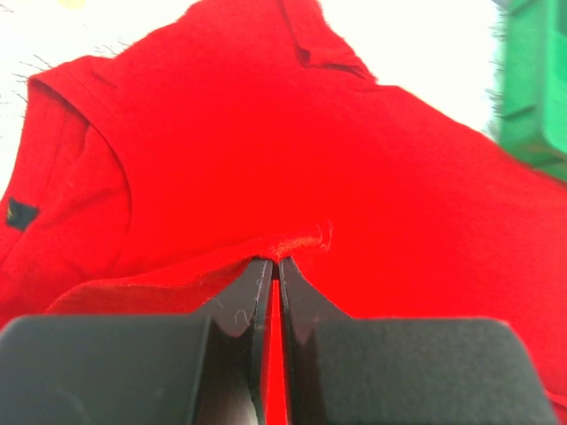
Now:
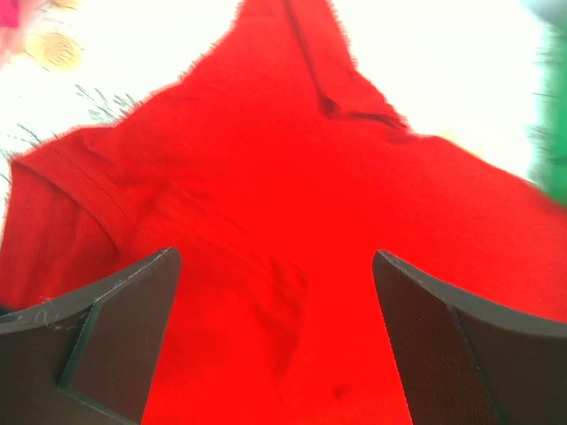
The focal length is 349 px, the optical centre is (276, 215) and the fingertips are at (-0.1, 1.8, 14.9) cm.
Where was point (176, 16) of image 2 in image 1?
out of view
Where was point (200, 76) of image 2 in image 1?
[192, 19]
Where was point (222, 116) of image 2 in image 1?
[211, 53]
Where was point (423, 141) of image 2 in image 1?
[386, 90]
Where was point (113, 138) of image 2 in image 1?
[117, 66]
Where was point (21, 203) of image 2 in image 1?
[37, 116]
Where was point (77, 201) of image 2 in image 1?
[86, 118]
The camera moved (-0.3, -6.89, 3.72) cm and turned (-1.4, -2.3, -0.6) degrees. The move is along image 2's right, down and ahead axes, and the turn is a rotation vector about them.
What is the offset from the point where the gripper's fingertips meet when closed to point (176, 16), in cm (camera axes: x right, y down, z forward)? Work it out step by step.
In image 1: out of view, so can't triangulate
Depth by eye: about 24.7 cm
Right of the camera: about -7.2 cm
Down from the camera: about -14.3 cm
From the fingertips = (right, down, depth) - fingertips = (-7.2, -14.3, 24.7) - (-0.1, 1.8, 14.9) = (-7.1, -16.1, 9.8) cm
Is that point where the fingertips would close? no
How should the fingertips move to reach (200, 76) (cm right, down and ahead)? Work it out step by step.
In image 1: (192, 19)
Lens distortion: small
Corrected for the turn = (192, 19) rotated by (1.4, 2.3, 0.6) degrees = (208, 9)
Shift in y = 9 - 76 = -67 px
Pixels from centre = 9 - 215 = -206 px
Depth = (focal length * move down - pixels from centre * move ahead) / shift = (349 * (-6.89) - (-206) * 3.72) / (-67) = (-2404.61 - (-766.32)) / (-67) = -1638.29 / (-67) = 24.5 cm
Right of the camera = (x - centre x) * depth / focal length = (200 - 276) * 24.5 / 349 = -5.3 cm
Down from the camera = (y - centre y) * depth / focal length = (76 - 215) * 24.5 / 349 = -9.8 cm
From the fingertips = (right, down, depth) - fingertips = (-5.3, -9.8, 24.5) - (-0.1, 1.8, 14.9) = (-5.2, -11.6, 9.6) cm
Is that point where the fingertips would close? no
